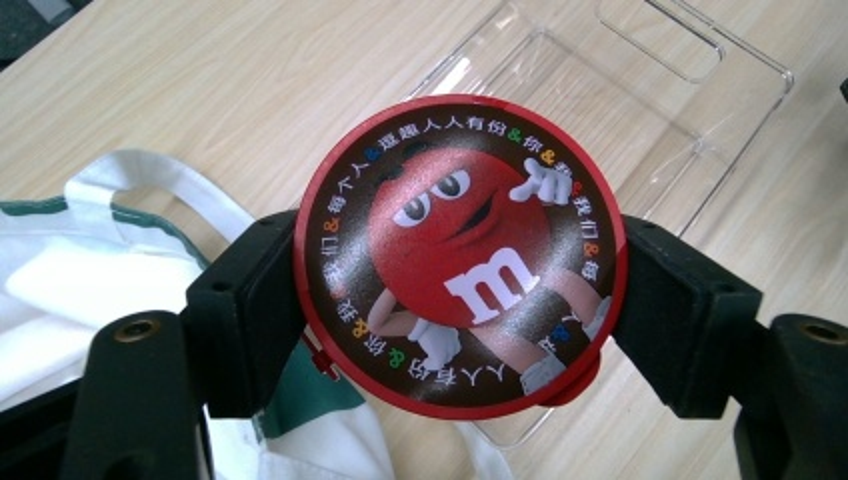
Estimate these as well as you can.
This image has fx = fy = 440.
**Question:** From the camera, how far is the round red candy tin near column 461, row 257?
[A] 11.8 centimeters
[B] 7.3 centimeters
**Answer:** B

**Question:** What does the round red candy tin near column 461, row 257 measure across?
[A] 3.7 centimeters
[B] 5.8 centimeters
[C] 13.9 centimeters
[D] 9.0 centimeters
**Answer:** B

